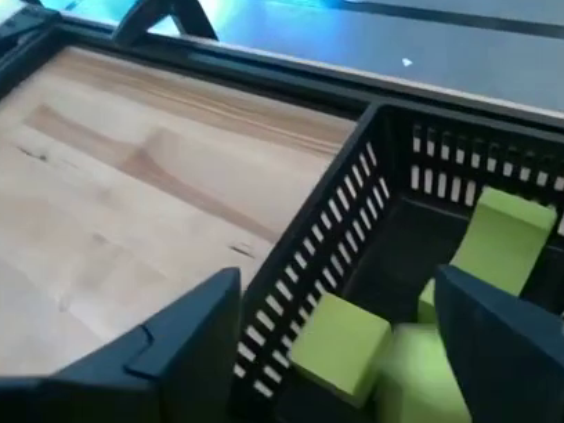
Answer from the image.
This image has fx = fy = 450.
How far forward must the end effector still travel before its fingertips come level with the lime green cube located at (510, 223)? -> approx. 2.9 in
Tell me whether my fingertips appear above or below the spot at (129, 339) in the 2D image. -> above
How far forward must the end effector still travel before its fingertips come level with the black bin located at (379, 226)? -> approx. 4.5 in
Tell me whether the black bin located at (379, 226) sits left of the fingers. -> no
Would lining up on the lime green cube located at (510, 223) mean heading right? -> yes
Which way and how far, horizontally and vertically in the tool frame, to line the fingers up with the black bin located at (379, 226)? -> right by 1.2 in and down by 1.3 in
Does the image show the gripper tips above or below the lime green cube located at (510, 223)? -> below
